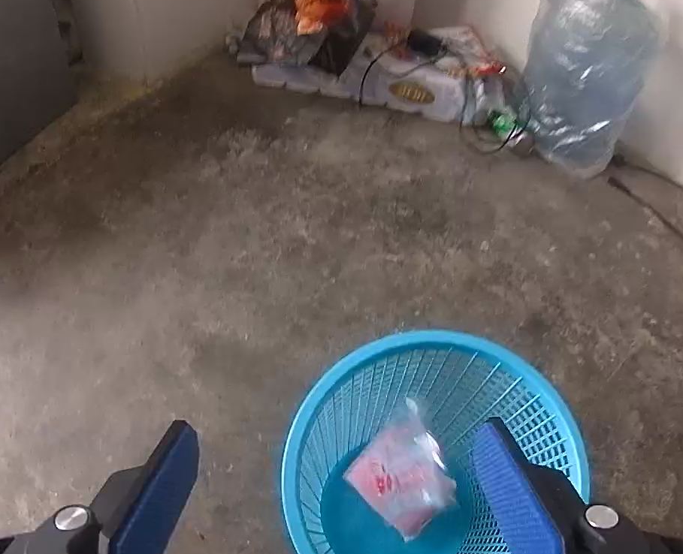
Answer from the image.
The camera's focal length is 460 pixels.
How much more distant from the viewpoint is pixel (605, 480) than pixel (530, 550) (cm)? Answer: 45.3 cm
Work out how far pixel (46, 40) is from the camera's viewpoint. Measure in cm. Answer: 72.8 cm
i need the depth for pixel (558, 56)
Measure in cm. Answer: 76.5 cm
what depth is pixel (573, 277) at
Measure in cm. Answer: 73.0 cm
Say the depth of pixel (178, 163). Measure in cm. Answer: 79.1 cm
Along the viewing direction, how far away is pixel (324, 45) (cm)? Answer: 77.4 cm
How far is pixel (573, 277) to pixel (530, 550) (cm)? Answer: 75.2 cm
